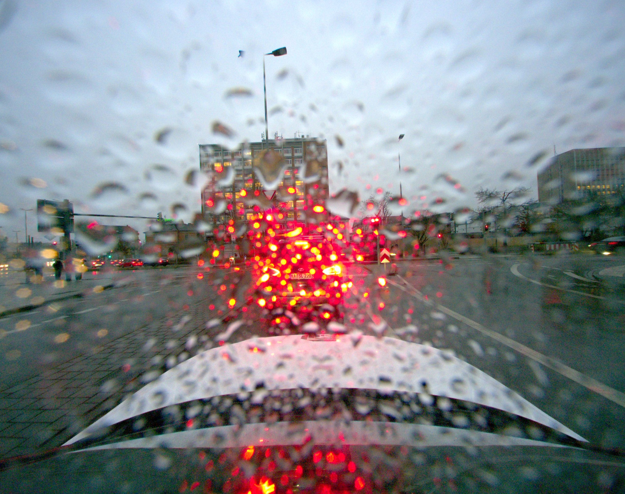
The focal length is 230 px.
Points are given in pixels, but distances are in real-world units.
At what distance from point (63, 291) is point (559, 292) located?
1961 cm

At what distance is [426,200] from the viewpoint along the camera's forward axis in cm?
1165

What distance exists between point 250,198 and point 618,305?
43.9 ft

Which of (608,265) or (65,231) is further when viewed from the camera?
(65,231)

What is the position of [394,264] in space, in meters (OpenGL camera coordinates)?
(4.07, -0.96, -12.31)

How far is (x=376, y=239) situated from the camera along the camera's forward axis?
41.2 ft

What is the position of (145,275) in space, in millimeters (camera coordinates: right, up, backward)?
(-38002, -6611, -51720)

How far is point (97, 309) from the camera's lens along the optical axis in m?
6.71

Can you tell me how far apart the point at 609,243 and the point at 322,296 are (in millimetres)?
27469

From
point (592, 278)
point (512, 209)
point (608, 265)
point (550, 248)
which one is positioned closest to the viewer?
point (592, 278)

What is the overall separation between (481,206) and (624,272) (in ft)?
137

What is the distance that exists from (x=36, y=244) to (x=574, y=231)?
124m

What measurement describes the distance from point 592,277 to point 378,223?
8.52 m

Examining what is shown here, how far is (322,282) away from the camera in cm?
481

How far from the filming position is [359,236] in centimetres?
1268

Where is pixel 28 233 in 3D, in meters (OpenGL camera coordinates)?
(-64.56, 2.75, -52.40)

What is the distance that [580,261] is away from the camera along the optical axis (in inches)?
840

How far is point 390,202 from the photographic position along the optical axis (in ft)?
49.8

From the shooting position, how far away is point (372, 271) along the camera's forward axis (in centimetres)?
1252

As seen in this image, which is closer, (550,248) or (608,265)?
(608,265)

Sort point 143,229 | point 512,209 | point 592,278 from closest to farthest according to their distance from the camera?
point 592,278 < point 512,209 < point 143,229

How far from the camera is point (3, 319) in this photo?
616 cm

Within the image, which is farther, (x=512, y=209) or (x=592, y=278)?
(x=512, y=209)
